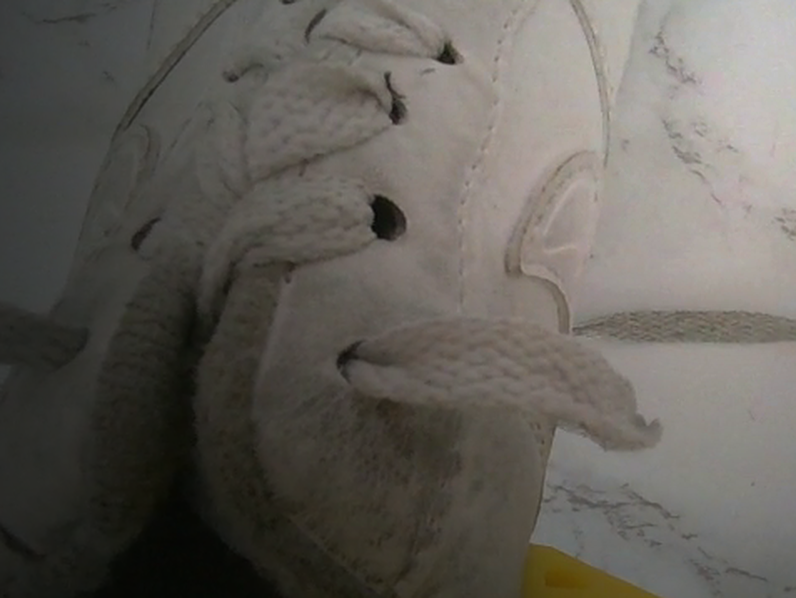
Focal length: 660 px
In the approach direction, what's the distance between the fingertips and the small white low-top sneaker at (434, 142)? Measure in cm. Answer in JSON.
{"answer_cm": 0.5}
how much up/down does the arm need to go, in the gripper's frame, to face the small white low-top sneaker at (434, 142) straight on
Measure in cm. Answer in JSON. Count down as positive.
{"down_cm": -6.0}
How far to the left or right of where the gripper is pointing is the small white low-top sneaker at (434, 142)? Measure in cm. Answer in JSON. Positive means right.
{"right_cm": -0.6}
